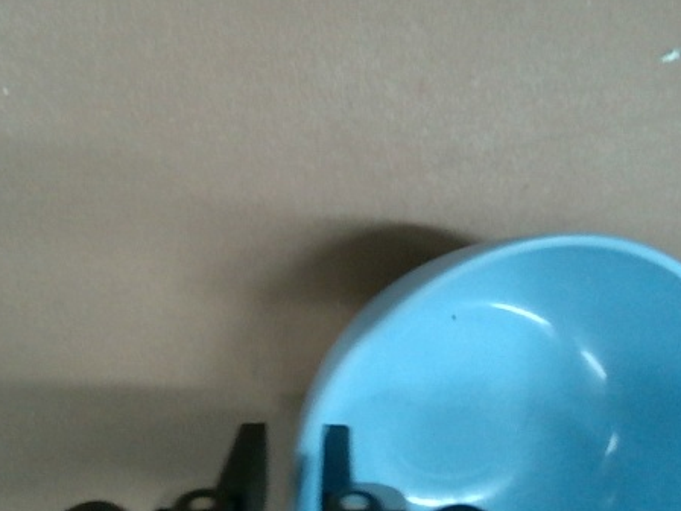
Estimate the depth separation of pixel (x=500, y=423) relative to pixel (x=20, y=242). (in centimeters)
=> Estimated 3.1 centimetres.
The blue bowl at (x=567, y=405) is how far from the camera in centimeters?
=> Somewhere near 18.9 centimetres.
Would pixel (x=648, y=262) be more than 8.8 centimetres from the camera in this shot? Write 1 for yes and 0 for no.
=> 1
